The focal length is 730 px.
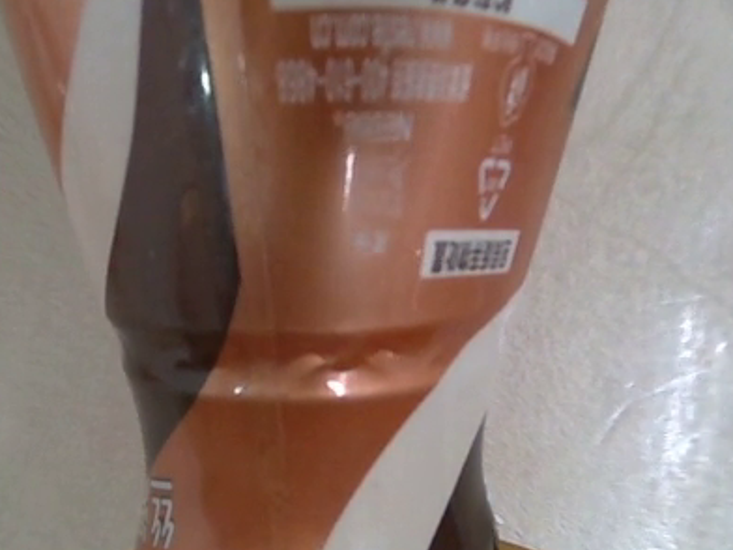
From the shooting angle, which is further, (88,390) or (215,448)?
(88,390)

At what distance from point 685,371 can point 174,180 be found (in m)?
0.12

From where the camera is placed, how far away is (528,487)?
13.7 centimetres

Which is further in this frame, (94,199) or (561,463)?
(561,463)

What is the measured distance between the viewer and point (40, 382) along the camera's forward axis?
13.6 cm

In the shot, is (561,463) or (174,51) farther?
(561,463)

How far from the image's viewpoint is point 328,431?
5.1cm

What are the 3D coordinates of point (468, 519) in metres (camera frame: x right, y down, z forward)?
(0.008, 0.020, 0.061)

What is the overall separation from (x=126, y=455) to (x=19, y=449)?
0.02m

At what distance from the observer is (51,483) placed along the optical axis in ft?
0.44

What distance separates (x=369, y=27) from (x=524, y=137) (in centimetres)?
1.4

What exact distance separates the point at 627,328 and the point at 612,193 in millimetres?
26

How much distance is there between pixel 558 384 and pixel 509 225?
0.09m

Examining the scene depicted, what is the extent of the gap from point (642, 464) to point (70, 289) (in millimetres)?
114

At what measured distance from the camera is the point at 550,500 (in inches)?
5.40

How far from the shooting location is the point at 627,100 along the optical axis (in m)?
0.15

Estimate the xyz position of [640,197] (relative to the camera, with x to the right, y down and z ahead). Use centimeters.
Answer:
(5.3, -1.5, 14.6)

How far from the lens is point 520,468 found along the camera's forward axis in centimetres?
13.8

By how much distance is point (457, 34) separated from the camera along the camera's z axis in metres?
0.05

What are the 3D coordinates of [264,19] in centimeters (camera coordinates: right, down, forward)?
(-0.6, -1.5, 4.5)

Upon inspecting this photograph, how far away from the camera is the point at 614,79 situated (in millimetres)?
149
